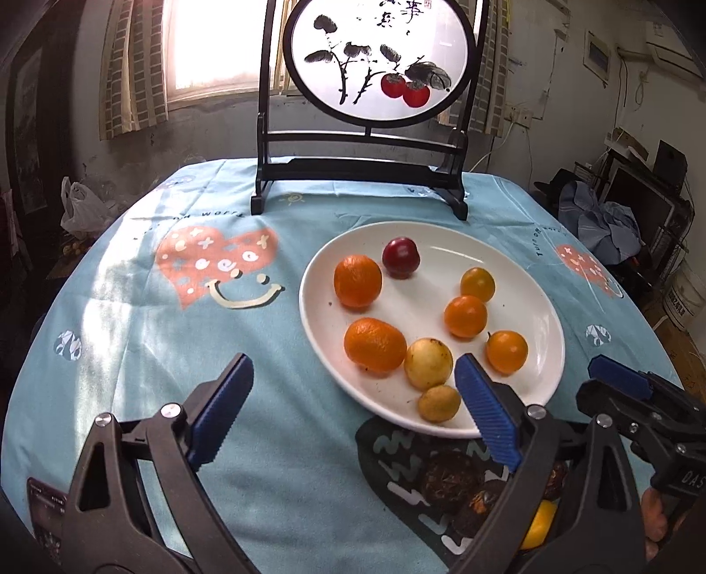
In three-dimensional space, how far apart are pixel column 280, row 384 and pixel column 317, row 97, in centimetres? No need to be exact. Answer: It comes to 41 cm.
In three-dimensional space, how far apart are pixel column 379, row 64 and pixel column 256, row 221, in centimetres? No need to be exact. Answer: It comes to 31 cm.
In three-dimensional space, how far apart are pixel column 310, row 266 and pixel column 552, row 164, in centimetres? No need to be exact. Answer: It comes to 147 cm.
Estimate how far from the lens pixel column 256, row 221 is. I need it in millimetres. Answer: About 346 mm from the camera.
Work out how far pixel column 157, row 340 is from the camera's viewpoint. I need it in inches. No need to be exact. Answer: 8 in from the camera.
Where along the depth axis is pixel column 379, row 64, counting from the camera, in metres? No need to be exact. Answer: 0.32 m, roughly.
